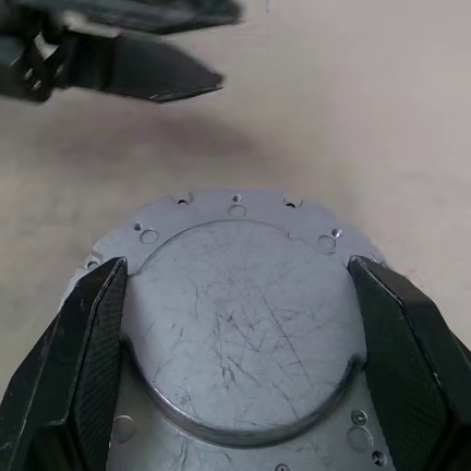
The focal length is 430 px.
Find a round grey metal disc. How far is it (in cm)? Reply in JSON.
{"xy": [243, 326], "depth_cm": 9.4}
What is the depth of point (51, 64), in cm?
15.0
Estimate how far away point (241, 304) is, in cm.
9.8
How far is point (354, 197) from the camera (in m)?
0.167
